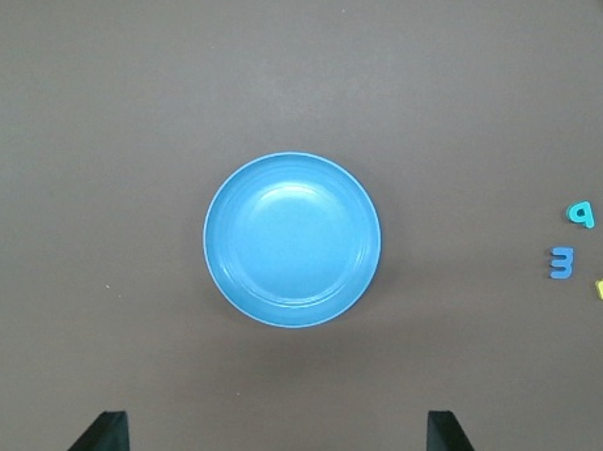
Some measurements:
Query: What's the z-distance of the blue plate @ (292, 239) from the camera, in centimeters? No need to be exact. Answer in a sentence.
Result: Looking through the camera, the blue plate @ (292, 239) is about 58 cm away.
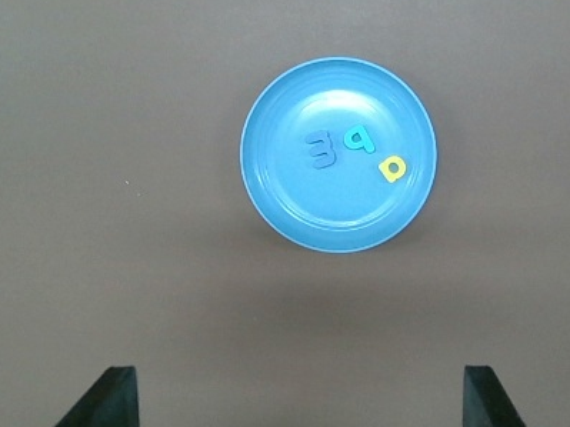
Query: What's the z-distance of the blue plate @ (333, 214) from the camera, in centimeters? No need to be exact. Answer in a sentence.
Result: Looking through the camera, the blue plate @ (333, 214) is about 57 cm away.
